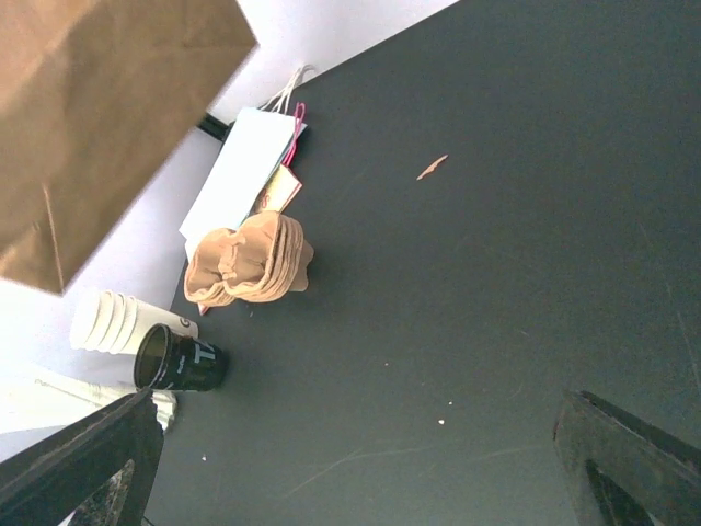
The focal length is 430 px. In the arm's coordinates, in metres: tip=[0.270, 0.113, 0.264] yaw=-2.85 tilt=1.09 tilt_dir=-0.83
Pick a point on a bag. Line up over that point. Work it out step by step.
Bag: pixel (107, 81)
Where the gripper would land: (622, 458)
Error right in the picture ≈ -0.181 m
Error up in the picture ≈ 0.220 m
Picture right, in the arm's axes = (cos(yaw), sin(yaw)) = (cos(-2.85), sin(-2.85)) = (-0.958, -0.287)
Picture up, in the arm's axes = (-sin(yaw), cos(yaw)) = (0.287, -0.958)
Move = error right * picture right + error up * picture up = -0.181 * (-0.958, -0.287) + 0.220 * (0.287, -0.958) = (0.237, -0.159) m
New position = tip + move = (0.270, 0.113) + (0.237, -0.159) = (0.507, -0.046) m
Length of the move = sqrt(0.237^2 + (-0.159)^2) = 0.285 m
Lined up to begin with (within 0.02 m)? 0.285 >= 0.02, so no
